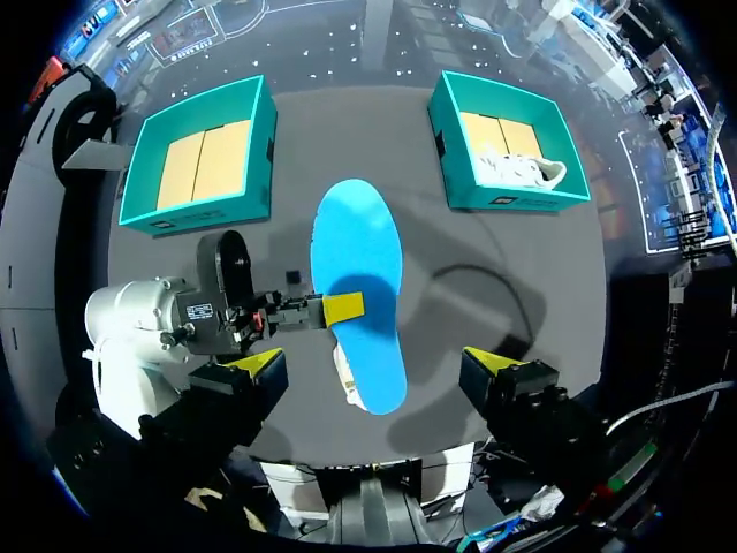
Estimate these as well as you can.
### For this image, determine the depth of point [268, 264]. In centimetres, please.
roughly 48.2 centimetres

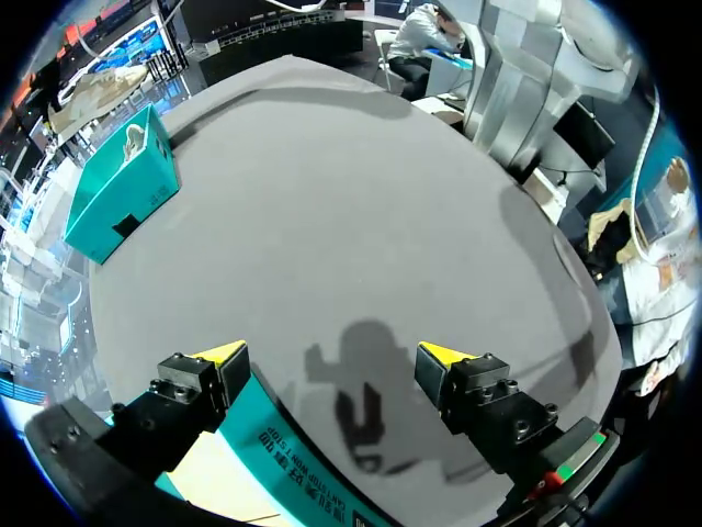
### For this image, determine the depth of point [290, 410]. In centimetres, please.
roughly 24.8 centimetres

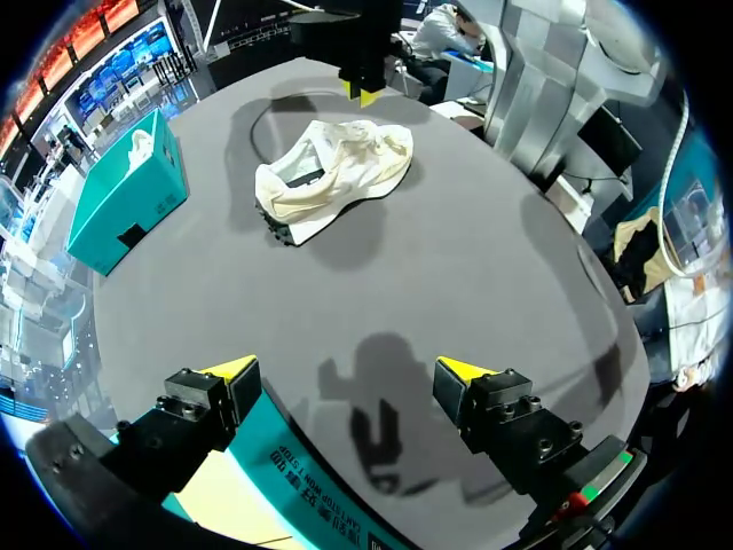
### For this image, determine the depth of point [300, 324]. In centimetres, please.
roughly 30.0 centimetres

